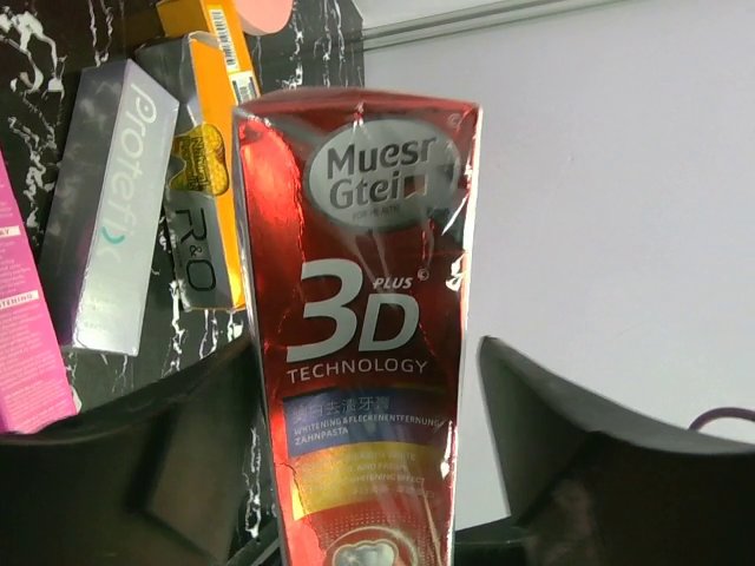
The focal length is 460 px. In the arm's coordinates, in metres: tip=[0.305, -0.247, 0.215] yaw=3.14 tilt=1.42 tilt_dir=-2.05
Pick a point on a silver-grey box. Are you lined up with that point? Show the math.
Silver-grey box: pixel (98, 248)
Spot straight below the gripper: (7, 351)
Gap right in the image ≈ 0.035 m
Gap up in the image ≈ 0.057 m
Image right, in the arm's axes = (cos(yaw), sin(yaw)) = (cos(3.14), sin(3.14)) = (-1.000, 0.002)
Image up, in the arm's axes = (-sin(yaw), cos(yaw)) = (-0.002, -1.000)
Move = gap right × image right + gap up × image up = 0.035 × (-1.000, 0.002) + 0.057 × (-0.002, -1.000) = (-0.035, -0.057) m
Goal = tip + move = (0.305, -0.247) + (-0.035, -0.057) = (0.270, -0.304) m
Length of the move = √((-0.035)² + (-0.057)²) = 0.067 m
Lined up (within 0.02 m)? 0.067 ≥ 0.02, so no
